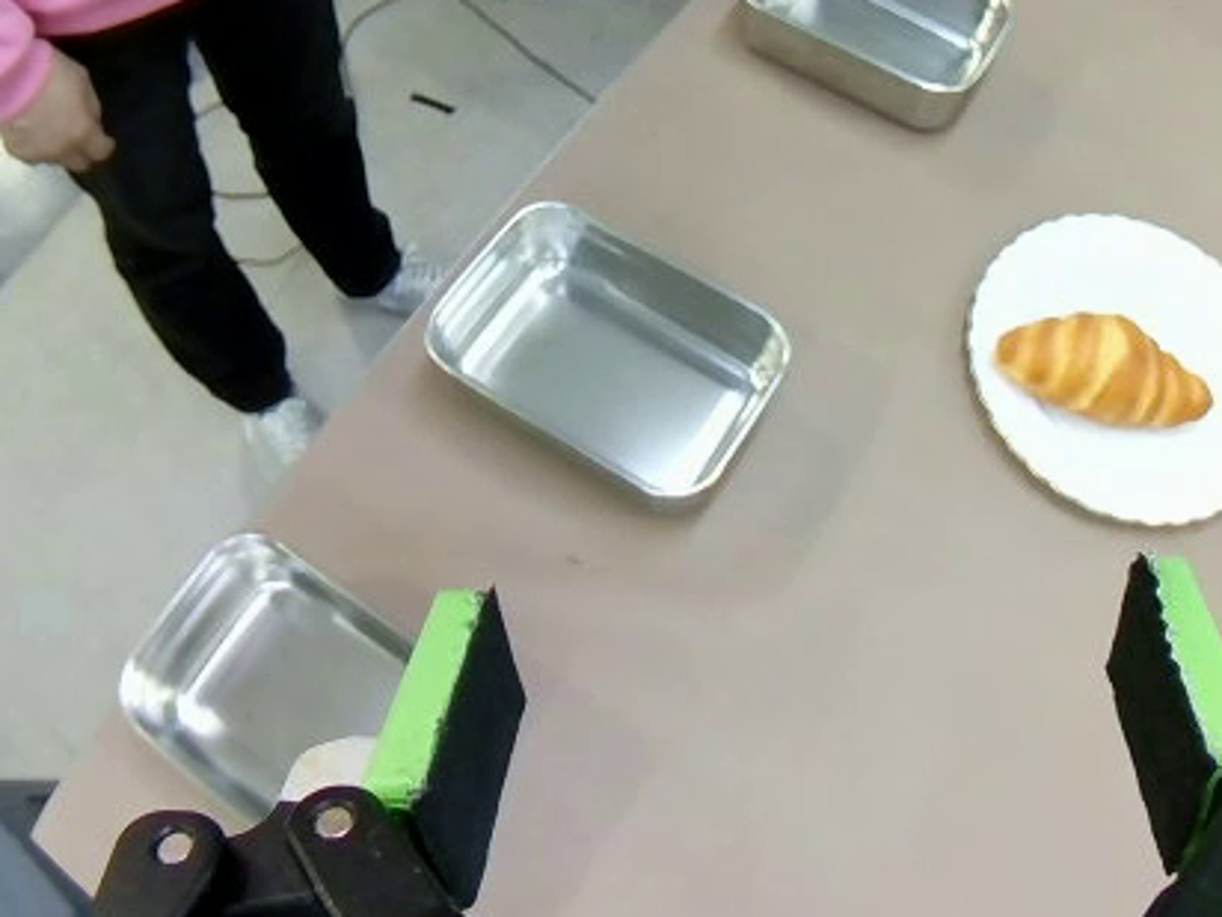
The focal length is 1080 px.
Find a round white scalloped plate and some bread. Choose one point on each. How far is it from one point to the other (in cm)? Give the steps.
Round white scalloped plate: at (1137, 271), depth ≈ 69.9 cm
Bread: at (1092, 363), depth ≈ 62.5 cm
Offset across the image ≈ 8.3 cm
Depth offset = 69.9 - 62.5 = 7.4 cm
Total distance = √(offset across the image² + depth offset²) = √(8.3² + 7.4²) = 11.1 cm
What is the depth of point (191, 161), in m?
1.031
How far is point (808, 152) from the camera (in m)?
0.736
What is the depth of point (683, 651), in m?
0.560
